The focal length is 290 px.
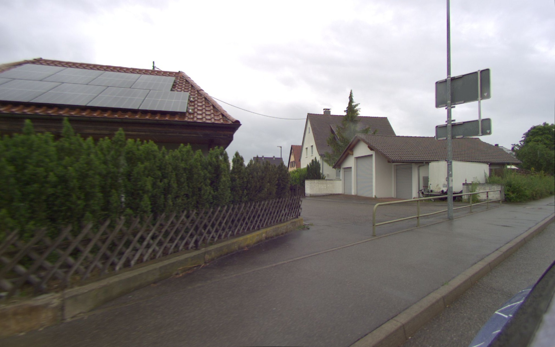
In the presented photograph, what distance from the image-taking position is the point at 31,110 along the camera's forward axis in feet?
19.3

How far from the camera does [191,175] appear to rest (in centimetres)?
487

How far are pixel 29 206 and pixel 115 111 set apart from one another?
4178 millimetres

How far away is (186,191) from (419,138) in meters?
24.0

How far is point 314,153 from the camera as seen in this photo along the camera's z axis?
36.4 metres

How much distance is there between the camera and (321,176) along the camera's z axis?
29.4 m

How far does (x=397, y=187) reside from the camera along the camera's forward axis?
22.3m

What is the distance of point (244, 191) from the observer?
5.93 meters

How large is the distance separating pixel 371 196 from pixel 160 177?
20.4 meters

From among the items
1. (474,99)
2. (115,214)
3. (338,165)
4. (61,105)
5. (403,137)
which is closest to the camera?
(115,214)

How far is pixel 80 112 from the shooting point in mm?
6242

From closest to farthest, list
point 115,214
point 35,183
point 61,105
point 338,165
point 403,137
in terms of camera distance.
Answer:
point 35,183 < point 115,214 < point 61,105 < point 403,137 < point 338,165

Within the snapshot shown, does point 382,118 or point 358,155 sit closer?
point 358,155

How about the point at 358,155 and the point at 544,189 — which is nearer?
the point at 544,189

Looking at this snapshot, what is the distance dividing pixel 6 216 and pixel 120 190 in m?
1.19

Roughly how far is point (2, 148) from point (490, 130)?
1102 cm

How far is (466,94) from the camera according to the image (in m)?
9.28

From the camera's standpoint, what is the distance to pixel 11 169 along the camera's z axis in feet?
9.04

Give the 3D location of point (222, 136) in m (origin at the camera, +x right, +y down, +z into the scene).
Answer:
(-1.22, -0.77, 6.84)

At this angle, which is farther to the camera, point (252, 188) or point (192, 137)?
point (192, 137)

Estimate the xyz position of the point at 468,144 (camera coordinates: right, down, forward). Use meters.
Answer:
(15.67, -1.97, 23.14)

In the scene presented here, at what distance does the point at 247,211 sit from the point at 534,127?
237 ft

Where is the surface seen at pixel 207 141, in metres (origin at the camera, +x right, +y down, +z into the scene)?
(-1.78, -0.73, 7.63)
